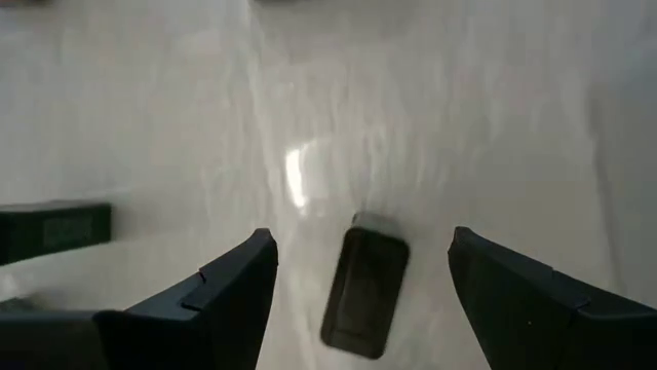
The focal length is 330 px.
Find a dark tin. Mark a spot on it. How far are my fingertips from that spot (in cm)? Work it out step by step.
Where the fingertips would meet: at (362, 246), depth ≈ 11.0 cm
Dark tin: at (365, 288), depth ≈ 20.1 cm
Ahead = object depth − fingertip depth = 20.1 − 11.0 = 9.1 cm
Right of the fingertips ≈ 1.1 cm
Down from the fingertips ≈ 4.1 cm
Distance = √(ahead² + right² + down²) = √(9.1² + 1.1² + 4.1²) = 10.0 cm
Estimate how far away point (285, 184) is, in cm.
23.6
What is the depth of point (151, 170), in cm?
24.9
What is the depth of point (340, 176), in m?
0.231
